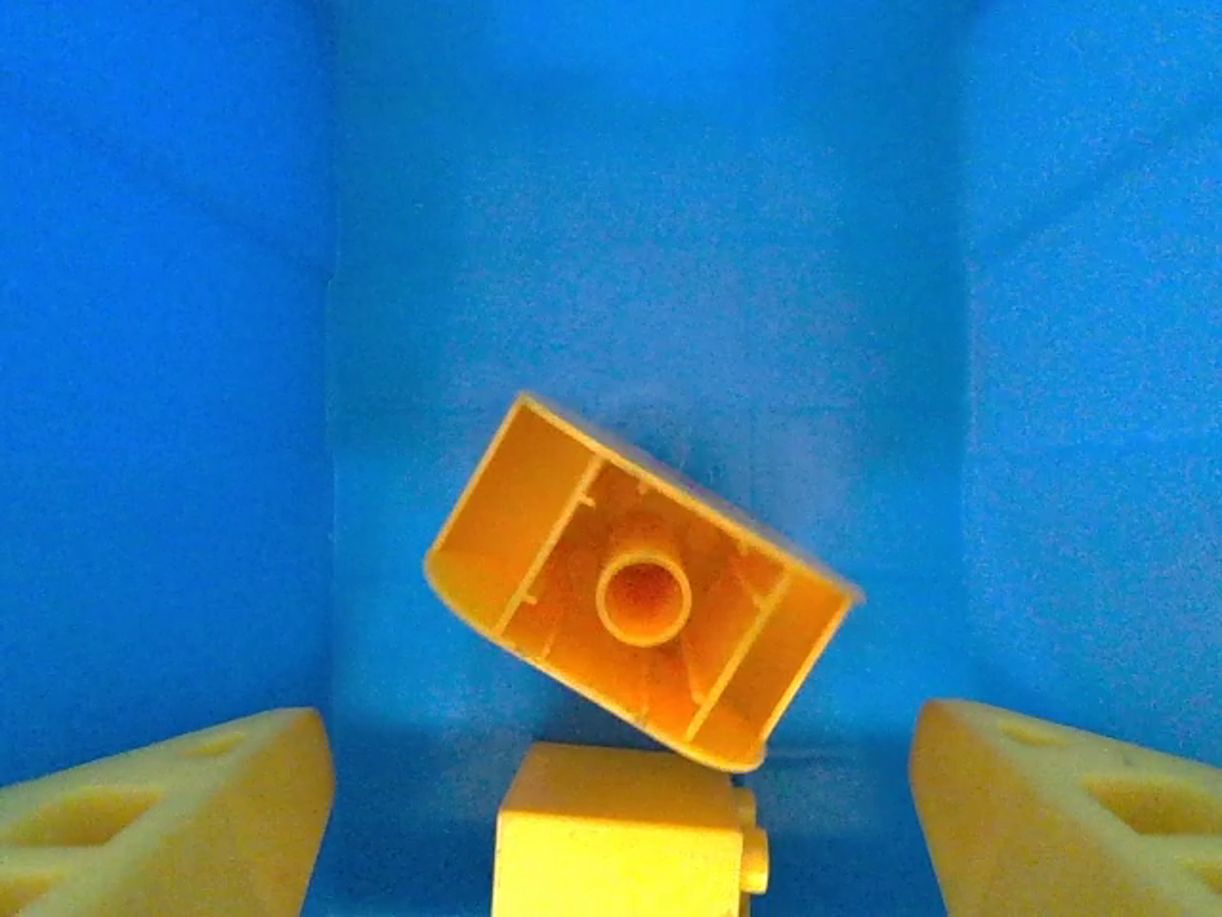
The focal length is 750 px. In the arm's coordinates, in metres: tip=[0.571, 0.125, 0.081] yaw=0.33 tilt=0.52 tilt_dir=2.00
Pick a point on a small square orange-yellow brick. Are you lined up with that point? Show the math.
Small square orange-yellow brick: at (608, 831)
Going straight down, the gripper lands at: (625, 721)
Error right in the picture ≈ -0.004 m
Error up in the picture ≈ -0.020 m
Picture right, in the arm's axes = (cos(yaw), sin(yaw)) = (cos(0.33), sin(0.33)) = (0.946, 0.324)
Picture up, in the arm's axes = (-sin(yaw), cos(yaw)) = (-0.324, 0.946)
Move = error right × picture right + error up × picture up = -0.004 × (0.946, 0.324) + (-0.020) × (-0.324, 0.946) = (0.003, -0.020) m
Goal = tip + move = (0.571, 0.125) + (0.003, -0.020) = (0.574, 0.105) m
Distance to move = √(0.003² + (-0.020)²) = 0.02022 m
Lined up (within 0.02 m)? 0.02022 ≥ 0.02, so no
